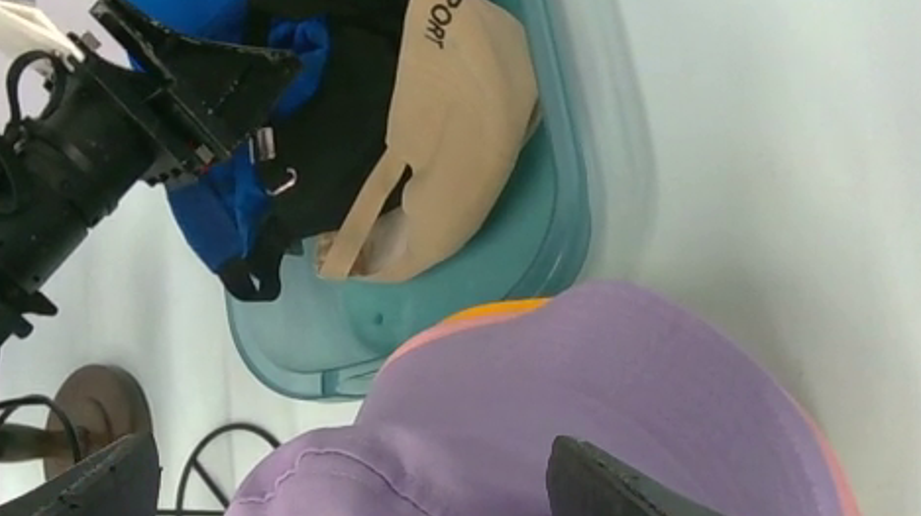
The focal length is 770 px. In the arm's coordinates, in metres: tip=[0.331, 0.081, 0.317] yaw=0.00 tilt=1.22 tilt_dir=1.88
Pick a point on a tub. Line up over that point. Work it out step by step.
Tub: pixel (576, 181)
Where the gripper would land: (523, 458)
Gap right in the image: about -0.040 m (as if seen from straight overhead; perspective puts the point's pixel right of the landing spot)
Gap up in the image: about 0.141 m
Image right, in the arm's axes = (cos(yaw), sin(yaw)) = (cos(0.00), sin(0.00)) = (1.000, 0.000)
Image up, in the arm's axes = (-sin(yaw), cos(yaw)) = (0.000, 1.000)
Move = gap right * image right + gap up * image up = -0.040 * (1.000, 0.000) + 0.141 * (0.000, 1.000) = (-0.040, 0.141) m
Goal = tip + move = (0.331, 0.081) + (-0.040, 0.141) = (0.291, 0.222) m
Length of the move = sqrt((-0.040)^2 + 0.141^2) = 0.147 m
Lined up to begin with (within 0.02 m)? 0.147 >= 0.02, so no
